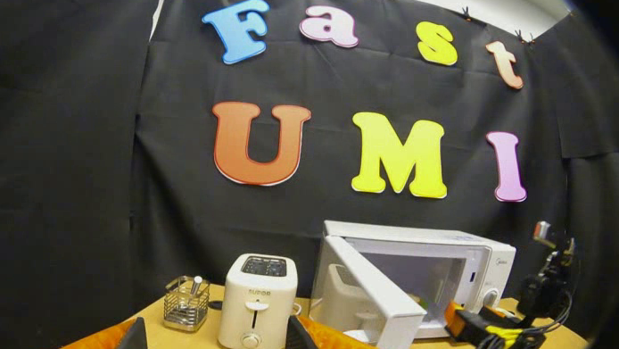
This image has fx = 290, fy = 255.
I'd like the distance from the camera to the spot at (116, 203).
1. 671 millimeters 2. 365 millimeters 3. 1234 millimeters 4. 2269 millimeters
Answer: 1.
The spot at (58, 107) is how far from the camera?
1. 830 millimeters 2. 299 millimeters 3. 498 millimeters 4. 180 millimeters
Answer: 3.
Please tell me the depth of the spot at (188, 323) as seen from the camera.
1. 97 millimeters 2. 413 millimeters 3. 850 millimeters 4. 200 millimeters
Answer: 2.
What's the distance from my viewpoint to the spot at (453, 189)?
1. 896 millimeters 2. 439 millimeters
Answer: 1.
